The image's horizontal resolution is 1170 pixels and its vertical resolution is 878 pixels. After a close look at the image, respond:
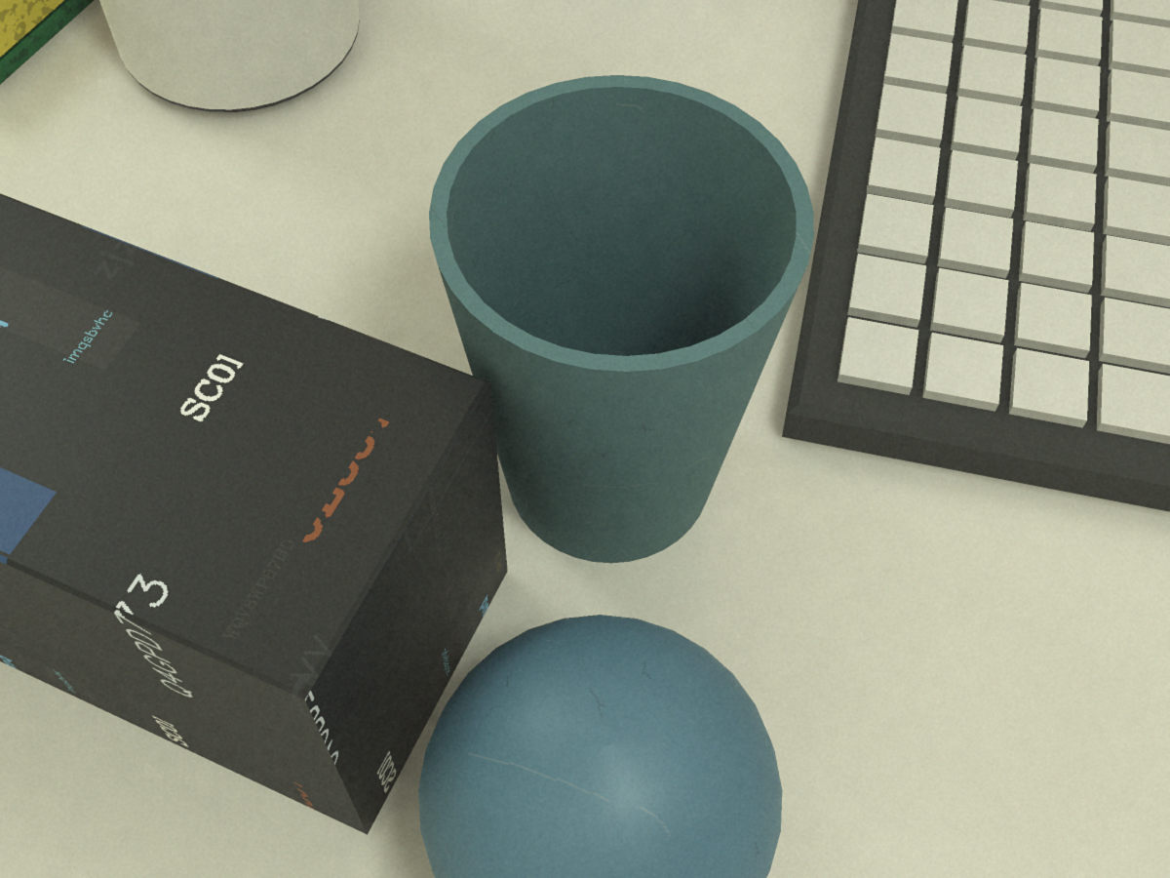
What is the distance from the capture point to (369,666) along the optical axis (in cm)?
22.6

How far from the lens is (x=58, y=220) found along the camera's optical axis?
24.8cm

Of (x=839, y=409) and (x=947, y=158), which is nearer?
(x=839, y=409)

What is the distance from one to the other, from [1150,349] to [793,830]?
0.444 feet

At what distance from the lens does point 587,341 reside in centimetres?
30.1

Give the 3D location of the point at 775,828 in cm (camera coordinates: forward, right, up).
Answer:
(22.6, 3.2, -6.5)

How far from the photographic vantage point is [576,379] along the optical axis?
0.220 meters

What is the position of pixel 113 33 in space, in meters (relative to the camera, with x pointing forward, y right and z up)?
(0.357, -0.123, 0.106)

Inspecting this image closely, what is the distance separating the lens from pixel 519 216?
26.3 centimetres

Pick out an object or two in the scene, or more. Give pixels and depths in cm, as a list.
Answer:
- ball [600, 761]: 20.9 cm

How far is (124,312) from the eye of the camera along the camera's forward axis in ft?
0.779

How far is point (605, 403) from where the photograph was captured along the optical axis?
22.6cm

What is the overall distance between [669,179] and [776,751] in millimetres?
116

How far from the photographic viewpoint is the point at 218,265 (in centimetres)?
33.8

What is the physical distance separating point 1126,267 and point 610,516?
0.141m

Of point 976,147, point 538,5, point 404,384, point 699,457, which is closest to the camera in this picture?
point 404,384

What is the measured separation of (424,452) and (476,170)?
0.180 feet

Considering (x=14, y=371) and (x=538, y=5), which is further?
(x=538, y=5)
